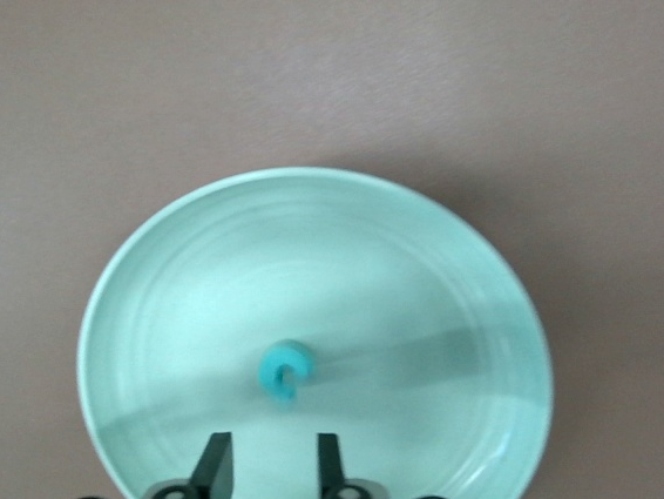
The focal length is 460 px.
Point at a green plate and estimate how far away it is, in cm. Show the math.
Position in the image: (392, 294)
Edge pixels: (81, 402), (539, 320)
Size in the image = √((539 − 81)² + (402 − 320)²) = 465 px
Actual size ≈ 19.2 cm
Distance = focal length × actual size / size in the image = 460 × 19.2 / 465 = 19.0 cm
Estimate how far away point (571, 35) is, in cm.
16.3
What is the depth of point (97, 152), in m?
0.19
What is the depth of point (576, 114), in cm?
17.0
